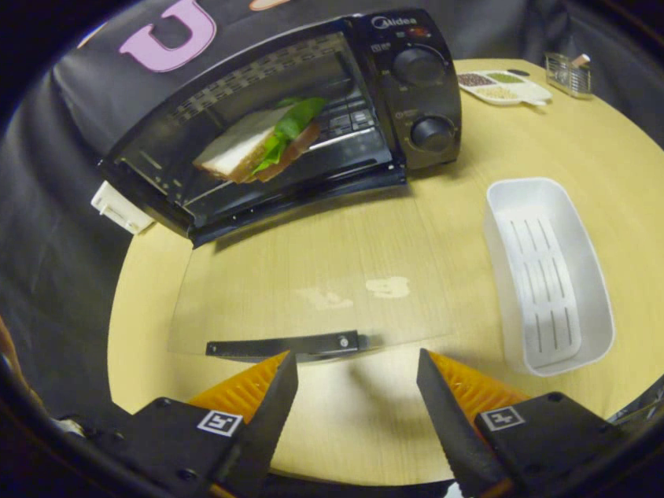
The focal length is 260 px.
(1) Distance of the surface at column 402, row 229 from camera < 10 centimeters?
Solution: No.
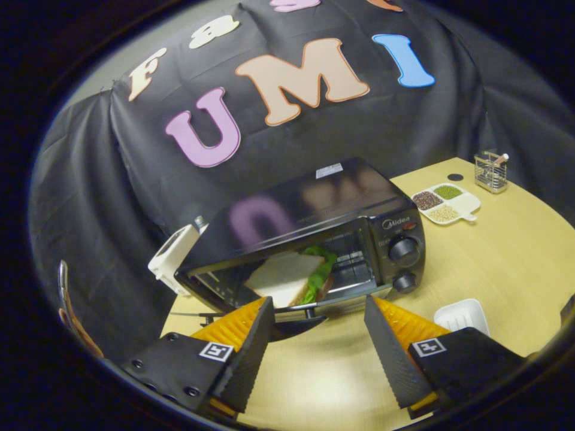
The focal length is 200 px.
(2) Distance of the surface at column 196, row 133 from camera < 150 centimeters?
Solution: Yes.
